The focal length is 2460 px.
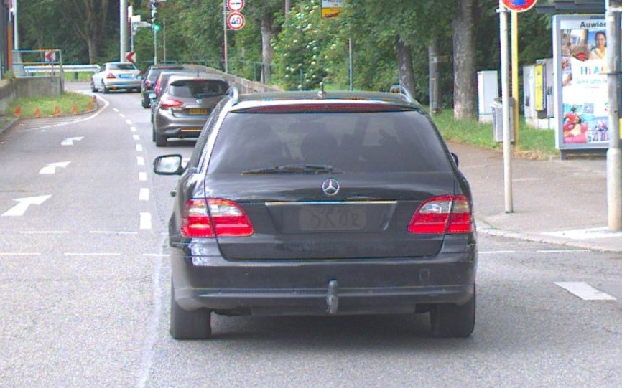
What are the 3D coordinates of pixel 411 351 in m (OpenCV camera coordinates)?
(0.58, 0.90, 14.14)

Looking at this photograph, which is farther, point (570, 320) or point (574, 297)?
point (574, 297)

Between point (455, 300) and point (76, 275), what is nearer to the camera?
point (455, 300)

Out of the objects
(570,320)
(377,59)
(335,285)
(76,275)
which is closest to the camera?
(335,285)

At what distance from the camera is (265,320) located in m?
14.1

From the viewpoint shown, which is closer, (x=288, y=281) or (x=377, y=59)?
(x=288, y=281)

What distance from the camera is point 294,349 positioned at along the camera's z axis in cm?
1406

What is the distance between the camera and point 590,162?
120 feet

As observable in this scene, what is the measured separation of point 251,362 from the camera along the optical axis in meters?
13.3

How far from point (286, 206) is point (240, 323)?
1.25m

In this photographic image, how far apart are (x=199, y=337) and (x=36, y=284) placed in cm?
481

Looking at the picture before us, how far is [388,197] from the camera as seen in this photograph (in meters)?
13.1

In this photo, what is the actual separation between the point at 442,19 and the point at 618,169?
16.9 meters

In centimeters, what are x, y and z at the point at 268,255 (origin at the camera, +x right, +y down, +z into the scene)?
(-23, 33, 1311)

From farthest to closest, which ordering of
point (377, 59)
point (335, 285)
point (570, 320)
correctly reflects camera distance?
point (377, 59), point (570, 320), point (335, 285)

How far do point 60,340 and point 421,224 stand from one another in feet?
8.25

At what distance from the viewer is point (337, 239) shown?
13075mm

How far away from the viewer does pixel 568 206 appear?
88.3ft

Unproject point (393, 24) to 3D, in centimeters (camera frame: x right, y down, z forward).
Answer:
(202, -413, 6040)

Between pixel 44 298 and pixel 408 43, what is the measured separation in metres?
44.9

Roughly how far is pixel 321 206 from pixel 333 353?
1036mm

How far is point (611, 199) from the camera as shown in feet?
92.7

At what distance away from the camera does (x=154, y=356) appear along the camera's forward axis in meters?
13.8
